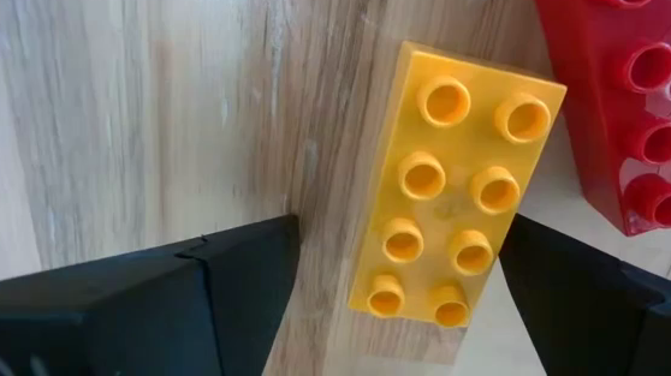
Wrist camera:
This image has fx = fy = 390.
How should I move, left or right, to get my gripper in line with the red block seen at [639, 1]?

Horizontally, the red block seen at [639, 1] is offset from the gripper to the right.

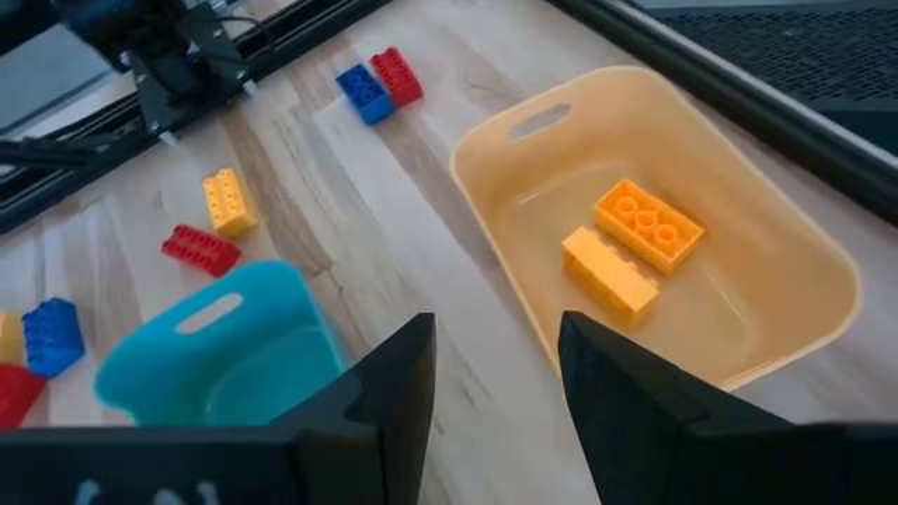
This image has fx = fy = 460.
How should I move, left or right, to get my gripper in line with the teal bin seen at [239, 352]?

Horizontally, the teal bin seen at [239, 352] is offset from the gripper to the left.

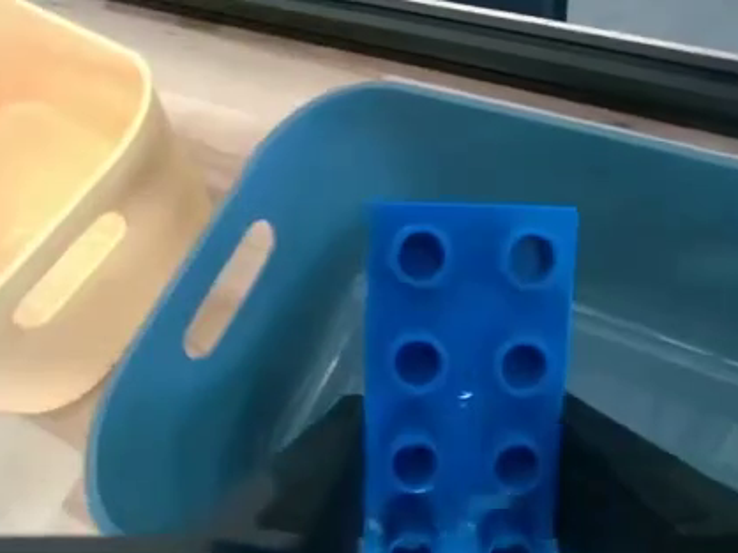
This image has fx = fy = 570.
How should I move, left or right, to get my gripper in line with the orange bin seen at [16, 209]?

Horizontally, the orange bin seen at [16, 209] is offset from the gripper to the left.

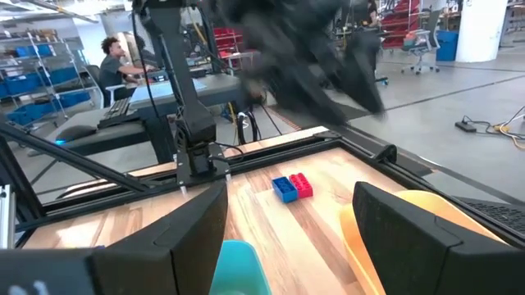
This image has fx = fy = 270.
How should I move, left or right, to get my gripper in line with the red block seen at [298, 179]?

Horizontally, the red block seen at [298, 179] is offset from the gripper to the right.

